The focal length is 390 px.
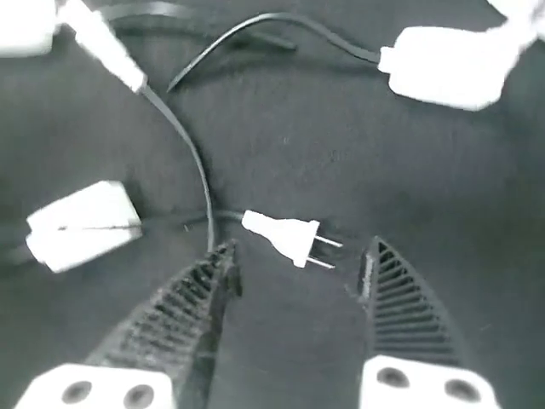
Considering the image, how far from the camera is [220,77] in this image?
212 mm

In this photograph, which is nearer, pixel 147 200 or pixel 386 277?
pixel 386 277

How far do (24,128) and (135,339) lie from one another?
0.600ft

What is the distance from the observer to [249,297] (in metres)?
0.212

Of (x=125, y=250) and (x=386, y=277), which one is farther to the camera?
(x=125, y=250)

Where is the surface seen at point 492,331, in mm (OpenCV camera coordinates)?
(120, 71, 207)

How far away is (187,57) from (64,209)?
10.4 centimetres

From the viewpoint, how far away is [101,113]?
21.6 cm

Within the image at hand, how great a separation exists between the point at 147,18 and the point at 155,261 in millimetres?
134

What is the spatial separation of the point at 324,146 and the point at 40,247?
0.158 meters

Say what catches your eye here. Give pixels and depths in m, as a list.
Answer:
- loose plug [285,236]: 0.205 m

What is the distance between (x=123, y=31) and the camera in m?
0.215

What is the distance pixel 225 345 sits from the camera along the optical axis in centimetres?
21.3

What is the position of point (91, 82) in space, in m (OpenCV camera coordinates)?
(-0.098, -0.065, 0.216)

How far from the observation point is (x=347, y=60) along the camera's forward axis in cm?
20.9

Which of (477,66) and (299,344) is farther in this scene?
(299,344)

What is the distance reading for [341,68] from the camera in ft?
0.687

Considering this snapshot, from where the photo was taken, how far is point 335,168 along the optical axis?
0.688 ft
